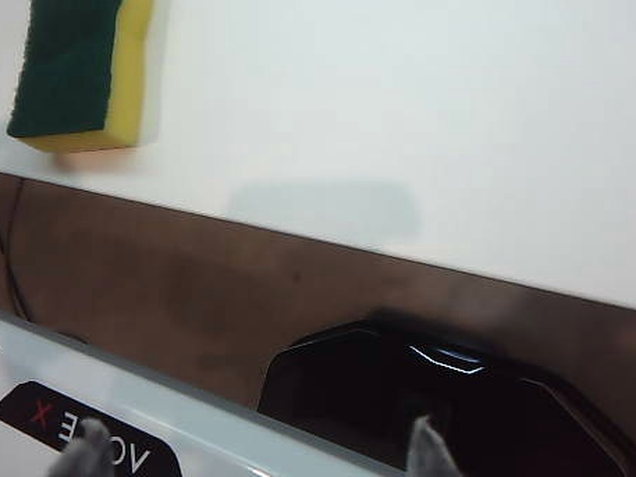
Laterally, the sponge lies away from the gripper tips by 4.9 inches to the left.
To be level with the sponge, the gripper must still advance 9.9 inches.
